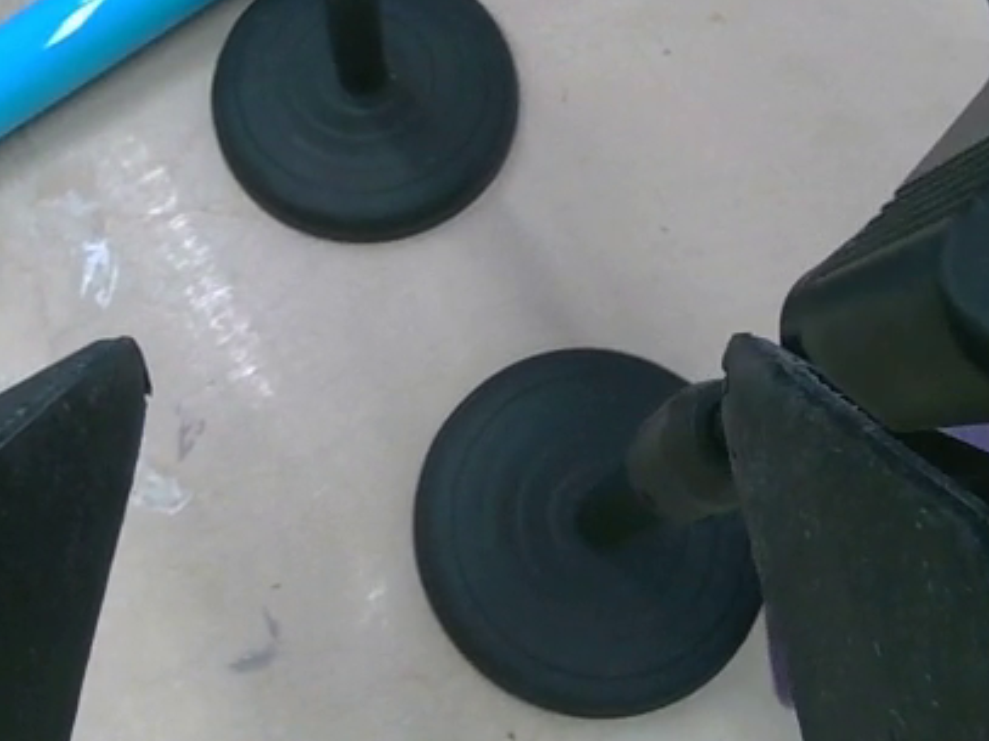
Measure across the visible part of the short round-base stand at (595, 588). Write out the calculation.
Physical size: about 10.7 cm
Edge pixels: (506, 369), (646, 711)
Size in the image = sqrt((646 - 506)^2 + (711 - 369)^2) = 370 px
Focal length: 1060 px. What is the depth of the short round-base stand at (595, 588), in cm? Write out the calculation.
Depth = focal length * physical size / size in the image = 1060 * 10.7 / 370 = 30.7 cm
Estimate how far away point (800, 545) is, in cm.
12.0
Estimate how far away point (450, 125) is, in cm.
36.5
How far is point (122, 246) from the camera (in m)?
0.37
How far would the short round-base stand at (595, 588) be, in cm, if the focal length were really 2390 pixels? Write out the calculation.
Depth = focal length * physical size / size in the image = 2390 * 10.7 / 370 = 69.1 cm
